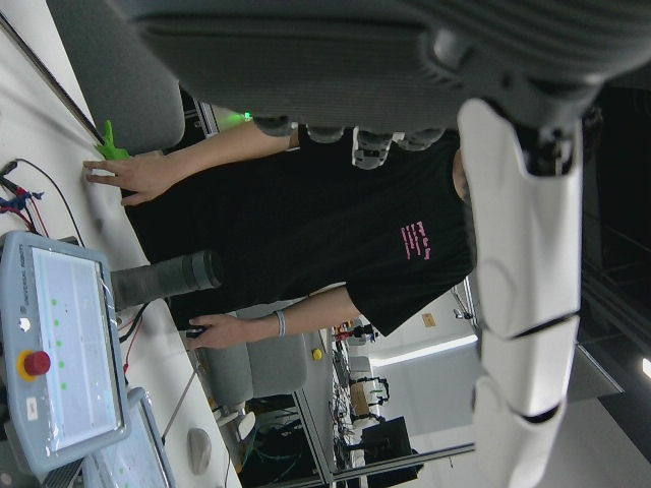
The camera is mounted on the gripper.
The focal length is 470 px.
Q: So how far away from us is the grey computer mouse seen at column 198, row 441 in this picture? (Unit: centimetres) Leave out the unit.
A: 114.2
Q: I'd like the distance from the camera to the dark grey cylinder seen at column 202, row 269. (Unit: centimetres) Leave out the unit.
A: 89.7
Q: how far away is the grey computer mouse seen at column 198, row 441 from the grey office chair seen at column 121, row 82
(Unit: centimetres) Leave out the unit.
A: 96.2
